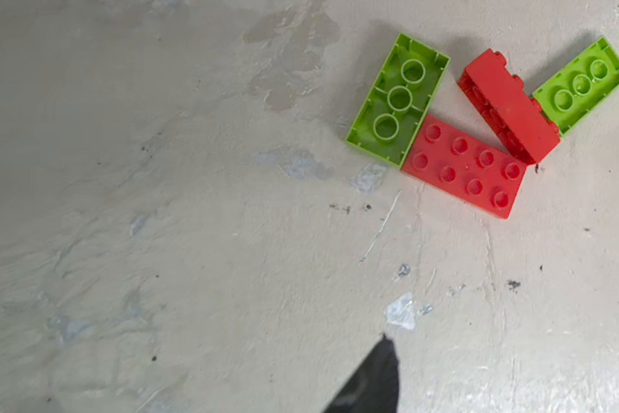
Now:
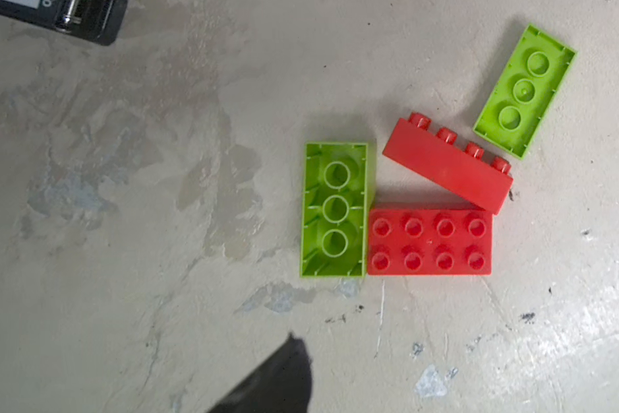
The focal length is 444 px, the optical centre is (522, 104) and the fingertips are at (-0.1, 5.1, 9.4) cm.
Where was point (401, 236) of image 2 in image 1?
[446, 148]
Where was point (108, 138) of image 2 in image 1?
out of view
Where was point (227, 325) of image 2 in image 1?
[233, 166]
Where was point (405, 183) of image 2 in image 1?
[453, 115]
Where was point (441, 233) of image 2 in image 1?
[480, 162]
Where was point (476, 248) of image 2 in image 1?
[503, 189]
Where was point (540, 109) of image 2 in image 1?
[588, 105]
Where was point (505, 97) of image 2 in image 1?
[563, 83]
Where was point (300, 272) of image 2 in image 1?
[337, 142]
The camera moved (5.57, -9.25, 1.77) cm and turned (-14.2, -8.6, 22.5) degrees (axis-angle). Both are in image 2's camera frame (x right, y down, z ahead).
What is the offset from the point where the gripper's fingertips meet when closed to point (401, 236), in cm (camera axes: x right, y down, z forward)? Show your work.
In image 1: (446, 148)
Lens distortion: small
Without the rotation = (446, 148) rotated by (14.2, 8.6, -22.5) degrees = (513, 53)
Shift in y = 53 - 236 = -183 px
Pixels from centre = 53 - 104 = -51 px
Depth = (focal length · move down - pixels from centre · move ahead) / shift = (444 · (-9.25) - (-51) · 1.77) / (-183) = (-4107 - (-90.27)) / (-183) = -4016.73 / (-183) = 21.9 cm
Right of the camera ≈ -6.0 cm
Down from the camera ≈ 6.1 cm
From the fingertips = (right, down, depth) - fingertips = (-6.0, 6.1, 21.9) - (-0.1, 5.1, 9.4) = (-5.9, 1.0, 12.5) cm
If I closed now, would that point be between the fingertips? no
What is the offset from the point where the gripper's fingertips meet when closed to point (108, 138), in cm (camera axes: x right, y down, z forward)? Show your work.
In image 1: out of view, so can't triangulate
Depth by eye ≈ 23.7 cm
Right of the camera = (x - centre x) · depth / focal length = (108 - 522) · 23.7 / 444 = -22.1 cm
Down from the camera = (y - centre y) · depth / focal length = (138 - 104) · 23.7 / 444 = 1.8 cm
From the fingertips = (right, down, depth) - fingertips = (-22.1, 1.8, 23.7) - (-0.1, 5.1, 9.4) = (-22.0, -3.3, 14.3) cm
If I closed now, would that point be between the fingertips? no
